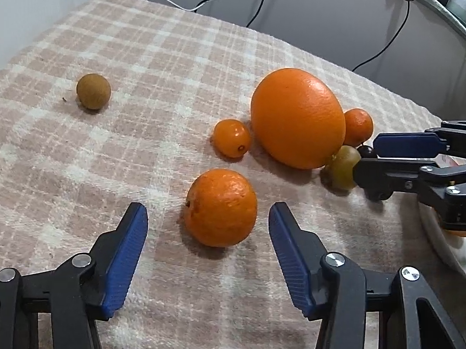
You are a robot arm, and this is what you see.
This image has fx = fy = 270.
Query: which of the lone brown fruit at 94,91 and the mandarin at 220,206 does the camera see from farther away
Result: As for the lone brown fruit at 94,91 and the mandarin at 220,206, the farther away is the lone brown fruit.
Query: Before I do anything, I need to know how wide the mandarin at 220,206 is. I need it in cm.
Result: For the mandarin at 220,206, the width is 3 cm.
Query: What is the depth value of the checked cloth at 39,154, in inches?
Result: The distance between the lens and the checked cloth at 39,154 is 6 in.
